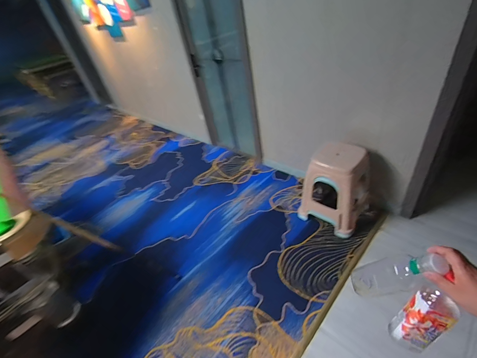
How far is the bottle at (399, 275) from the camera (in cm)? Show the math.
Endpoints: (351, 282), (449, 264)
Real span: about 22.9 cm
Span in pixels = sqrt((449 - 351)^2 + (282 - 264)^2) = 100 px
Focal length: about 240 px
Distance from the camera = focal length * real span / span in pixels = 240 * 22.9 / 100 = 55.0 cm
